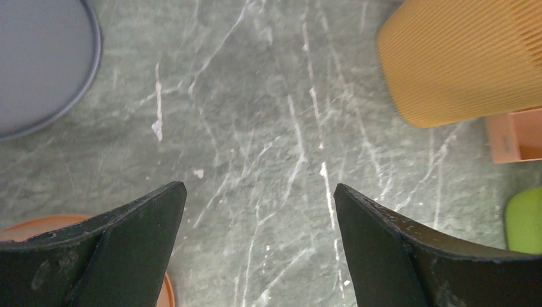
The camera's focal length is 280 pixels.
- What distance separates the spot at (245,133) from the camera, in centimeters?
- 38.7 centimeters
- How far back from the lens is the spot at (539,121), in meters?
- 0.473 meters
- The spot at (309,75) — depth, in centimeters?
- 42.6 centimeters
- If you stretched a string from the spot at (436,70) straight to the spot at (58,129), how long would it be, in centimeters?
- 48.5 centimeters
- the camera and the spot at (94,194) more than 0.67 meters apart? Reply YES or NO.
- NO
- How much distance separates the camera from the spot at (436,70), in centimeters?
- 36.5 centimeters
